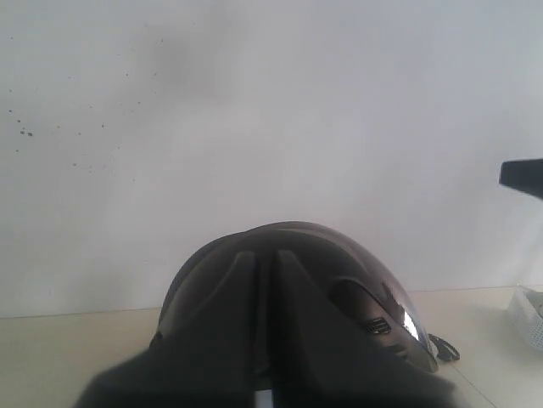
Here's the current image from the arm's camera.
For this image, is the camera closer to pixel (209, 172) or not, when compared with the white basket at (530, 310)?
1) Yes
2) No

1

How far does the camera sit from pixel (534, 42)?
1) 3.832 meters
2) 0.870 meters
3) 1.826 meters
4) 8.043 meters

2

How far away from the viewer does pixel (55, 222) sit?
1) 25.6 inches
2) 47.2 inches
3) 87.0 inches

1

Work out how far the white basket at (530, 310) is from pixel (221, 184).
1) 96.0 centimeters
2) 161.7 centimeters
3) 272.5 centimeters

1

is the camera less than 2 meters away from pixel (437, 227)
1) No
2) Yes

2

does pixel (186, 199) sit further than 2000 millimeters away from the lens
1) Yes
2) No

2

